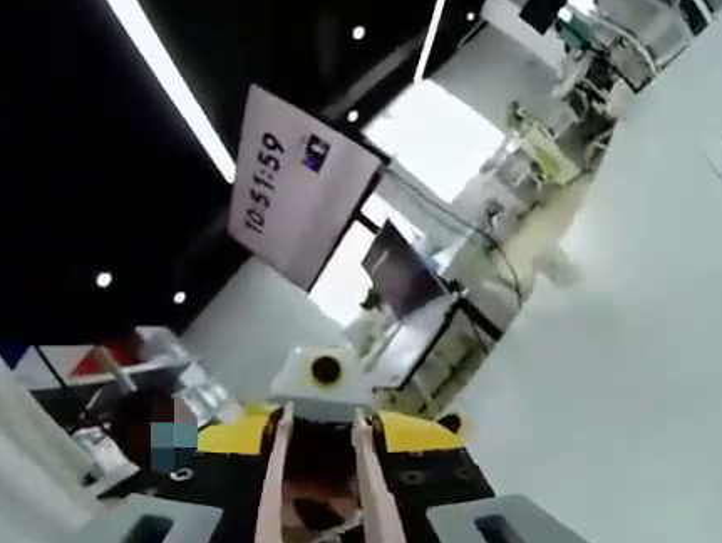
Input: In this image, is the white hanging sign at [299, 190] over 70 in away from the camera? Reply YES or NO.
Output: NO
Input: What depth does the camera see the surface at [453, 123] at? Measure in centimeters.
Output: Around 494.9 cm.
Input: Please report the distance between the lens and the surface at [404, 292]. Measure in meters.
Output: About 0.970 m.
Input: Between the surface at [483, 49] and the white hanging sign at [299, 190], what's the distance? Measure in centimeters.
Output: Roughly 591.5 cm.
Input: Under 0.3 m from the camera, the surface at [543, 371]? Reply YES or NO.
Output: NO
